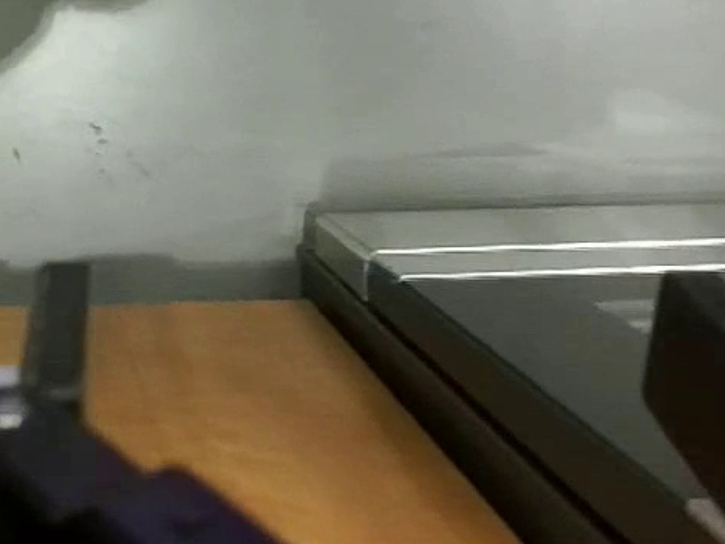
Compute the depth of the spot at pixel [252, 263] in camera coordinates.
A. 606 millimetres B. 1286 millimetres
B

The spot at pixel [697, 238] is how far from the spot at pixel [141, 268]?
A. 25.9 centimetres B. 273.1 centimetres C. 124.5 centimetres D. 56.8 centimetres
D

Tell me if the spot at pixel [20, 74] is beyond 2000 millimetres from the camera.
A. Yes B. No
B

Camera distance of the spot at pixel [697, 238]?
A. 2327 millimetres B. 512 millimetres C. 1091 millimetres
C

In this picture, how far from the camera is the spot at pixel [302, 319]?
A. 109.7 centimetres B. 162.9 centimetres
A

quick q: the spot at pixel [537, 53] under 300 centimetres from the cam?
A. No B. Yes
B

